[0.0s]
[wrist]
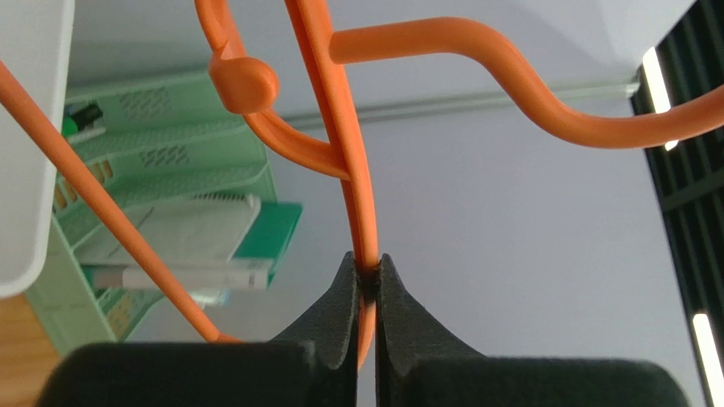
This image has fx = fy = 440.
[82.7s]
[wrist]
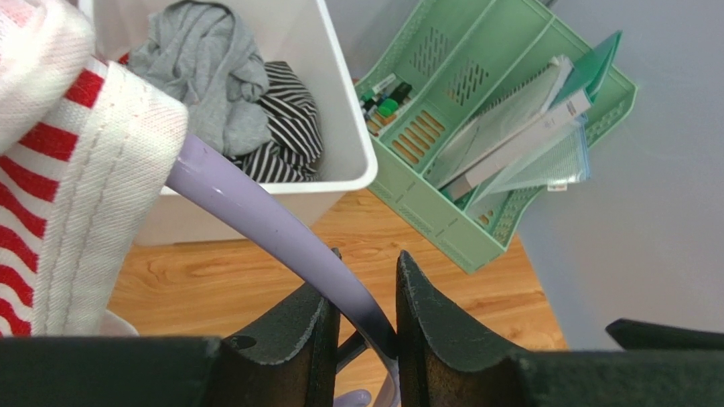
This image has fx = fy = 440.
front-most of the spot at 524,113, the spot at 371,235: the spot at 524,113
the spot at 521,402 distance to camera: 3.9 cm
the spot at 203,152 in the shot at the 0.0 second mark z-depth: 73.4 cm
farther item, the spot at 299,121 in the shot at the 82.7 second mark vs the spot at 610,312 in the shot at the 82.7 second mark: the spot at 610,312 in the shot at the 82.7 second mark
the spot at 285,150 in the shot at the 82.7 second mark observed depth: 51.8 cm
